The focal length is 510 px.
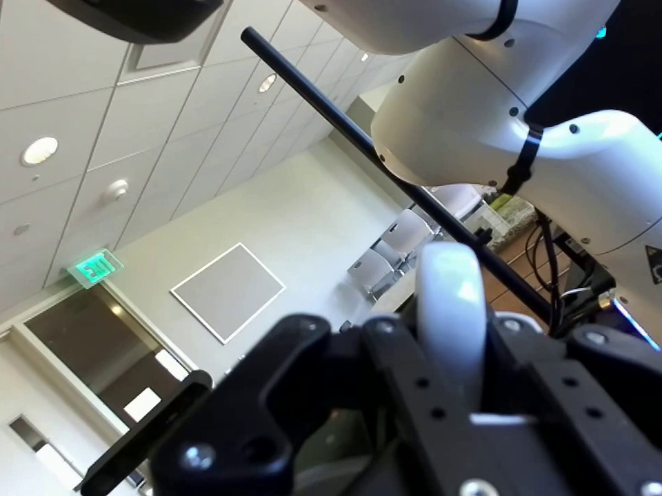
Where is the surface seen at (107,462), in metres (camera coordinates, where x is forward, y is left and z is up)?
(0.584, 0.253, -0.244)

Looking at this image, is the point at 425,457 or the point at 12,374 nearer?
the point at 425,457

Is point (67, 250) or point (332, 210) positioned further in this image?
point (332, 210)

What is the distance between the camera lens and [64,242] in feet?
14.07

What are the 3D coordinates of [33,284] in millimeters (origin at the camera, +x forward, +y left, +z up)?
(4471, 2565, -313)

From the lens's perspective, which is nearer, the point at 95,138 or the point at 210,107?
the point at 95,138

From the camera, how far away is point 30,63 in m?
2.44

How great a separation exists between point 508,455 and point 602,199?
15.94 inches

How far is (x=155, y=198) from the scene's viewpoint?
4.85 m

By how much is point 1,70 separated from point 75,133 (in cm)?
79.2

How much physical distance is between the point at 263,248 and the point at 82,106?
3284 mm

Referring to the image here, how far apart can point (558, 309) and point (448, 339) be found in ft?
2.39

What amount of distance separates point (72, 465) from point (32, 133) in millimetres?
3132

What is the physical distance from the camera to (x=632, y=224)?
418mm

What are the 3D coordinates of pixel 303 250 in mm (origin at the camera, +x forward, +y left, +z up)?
(6233, 340, -29)

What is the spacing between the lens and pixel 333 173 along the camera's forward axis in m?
6.89

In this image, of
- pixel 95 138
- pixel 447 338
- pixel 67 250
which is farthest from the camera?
pixel 67 250

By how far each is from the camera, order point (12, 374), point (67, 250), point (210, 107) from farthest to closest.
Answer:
point (12, 374) → point (67, 250) → point (210, 107)

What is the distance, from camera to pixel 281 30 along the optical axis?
3.85 m

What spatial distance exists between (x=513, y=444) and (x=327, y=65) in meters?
5.27

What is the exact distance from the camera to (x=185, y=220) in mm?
5935

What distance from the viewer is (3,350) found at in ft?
15.79

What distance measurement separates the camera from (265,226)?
621.8 cm
